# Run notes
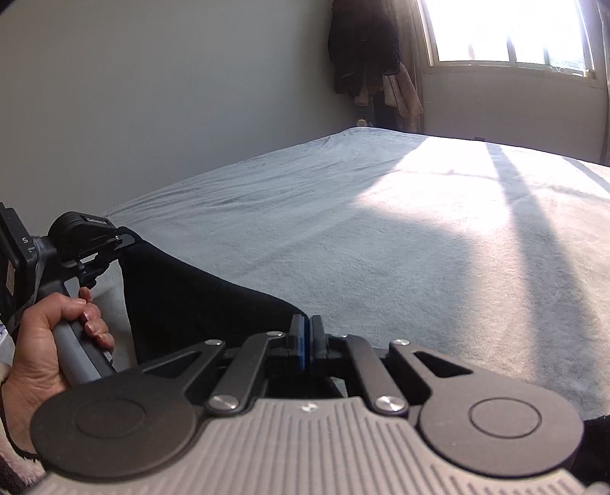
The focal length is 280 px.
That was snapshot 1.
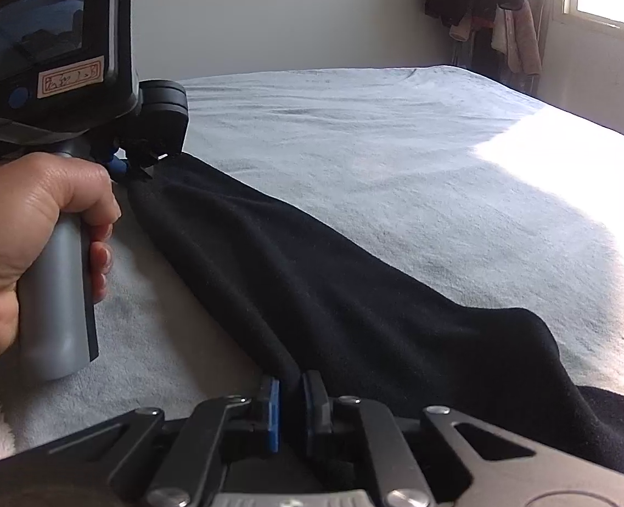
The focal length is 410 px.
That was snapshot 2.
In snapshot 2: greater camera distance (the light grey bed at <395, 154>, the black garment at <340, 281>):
The light grey bed.
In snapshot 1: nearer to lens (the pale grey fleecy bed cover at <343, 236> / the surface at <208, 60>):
The pale grey fleecy bed cover at <343, 236>.
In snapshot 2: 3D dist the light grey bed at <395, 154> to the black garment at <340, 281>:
11.8 inches.
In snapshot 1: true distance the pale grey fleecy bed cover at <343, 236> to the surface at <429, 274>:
4.9 inches.
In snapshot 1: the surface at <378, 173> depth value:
24.0 inches.
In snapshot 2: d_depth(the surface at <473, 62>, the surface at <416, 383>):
72.6 inches.
